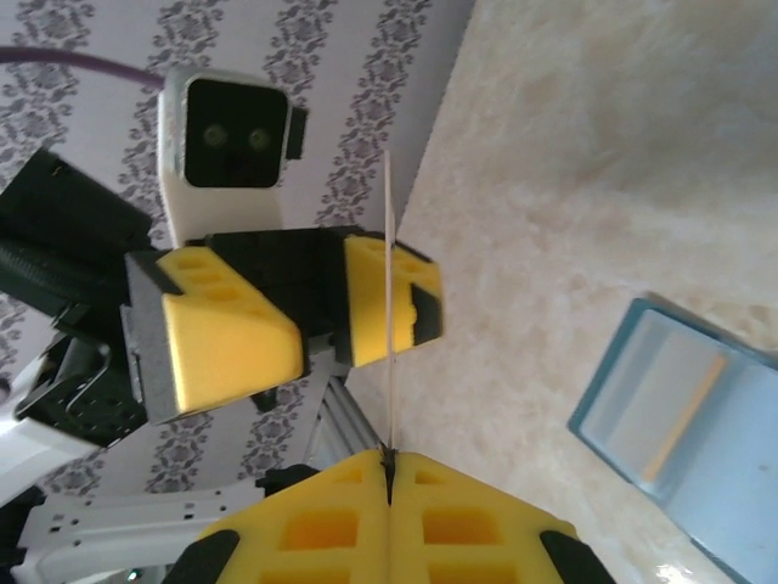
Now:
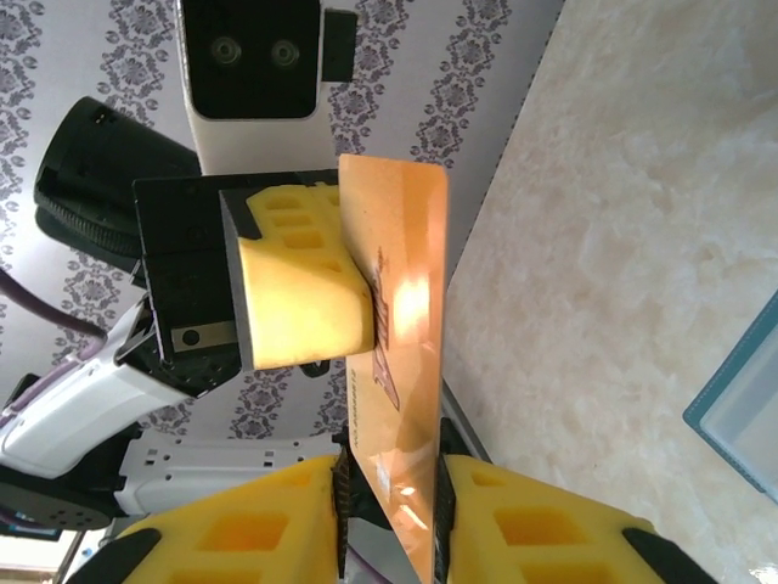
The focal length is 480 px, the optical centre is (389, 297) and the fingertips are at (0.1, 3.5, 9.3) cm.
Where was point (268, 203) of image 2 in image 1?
[178, 264]
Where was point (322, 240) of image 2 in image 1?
[238, 292]
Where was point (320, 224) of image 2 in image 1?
[230, 279]
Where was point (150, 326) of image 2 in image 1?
[54, 377]
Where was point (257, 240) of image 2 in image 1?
[181, 295]
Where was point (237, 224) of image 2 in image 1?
[157, 282]
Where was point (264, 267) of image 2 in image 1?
[192, 318]
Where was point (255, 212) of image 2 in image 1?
[169, 272]
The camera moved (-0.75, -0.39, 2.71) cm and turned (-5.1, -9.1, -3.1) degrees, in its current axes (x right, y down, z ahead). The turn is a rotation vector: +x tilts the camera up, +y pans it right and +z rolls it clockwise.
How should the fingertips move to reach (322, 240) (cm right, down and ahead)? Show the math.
Same point in image 1: (238, 292)
Lens distortion: small
Without the rotation = (238, 292) rotated by (5.1, 9.1, 3.1) degrees = (319, 244)
Shift in y = 244 - 240 = 4 px, too small to triangulate
Estimated depth: about 12.2 cm
Right of the camera = (x - centre x) * depth / focal length = (322 - 389) * 12.2 / 480 = -1.7 cm
Down from the camera = (y - centre y) * depth / focal length = (240 - 297) * 12.2 / 480 = -1.4 cm
From the fingertips = (right, down, depth) - fingertips = (-1.7, -1.4, 12.2) - (0.1, 3.5, 9.3) = (-1.8, -4.9, 2.9) cm
If I closed now, would that point be between the fingertips? no
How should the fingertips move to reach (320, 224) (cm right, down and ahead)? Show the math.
Same point in image 1: (230, 279)
Lens distortion: small
Without the rotation = (230, 279) rotated by (5.1, 9.1, 3.1) degrees = (312, 231)
Shift in x = 312 - 320 = -8 px, too small to triangulate
Estimated depth: about 12.9 cm
Right of the camera = (x - centre x) * depth / focal length = (320 - 389) * 12.9 / 480 = -1.9 cm
Down from the camera = (y - centre y) * depth / focal length = (224 - 297) * 12.9 / 480 = -2.0 cm
From the fingertips = (right, down, depth) - fingertips = (-1.9, -2.0, 12.9) - (0.1, 3.5, 9.3) = (-2.0, -5.5, 3.6) cm
If I closed now, would that point be between the fingertips? no
